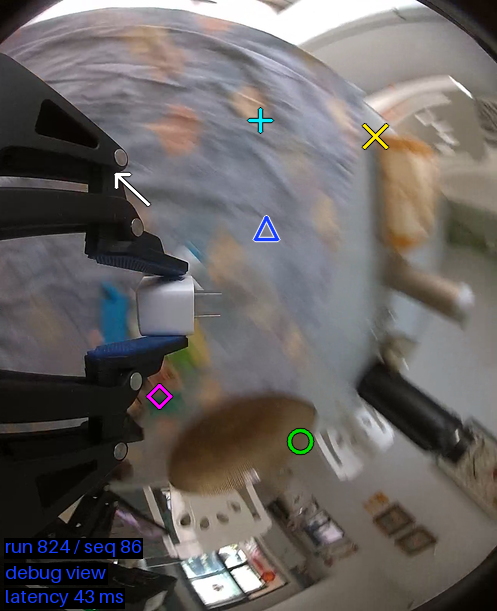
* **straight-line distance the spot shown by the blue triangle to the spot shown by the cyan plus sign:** 124 millimetres
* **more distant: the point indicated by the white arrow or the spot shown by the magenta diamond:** The spot shown by the magenta diamond
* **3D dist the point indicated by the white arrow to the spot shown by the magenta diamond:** 258 millimetres
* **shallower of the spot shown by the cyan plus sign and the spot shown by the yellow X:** The spot shown by the cyan plus sign
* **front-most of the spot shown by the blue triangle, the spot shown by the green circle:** The spot shown by the blue triangle
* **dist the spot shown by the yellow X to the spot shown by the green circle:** 561 millimetres
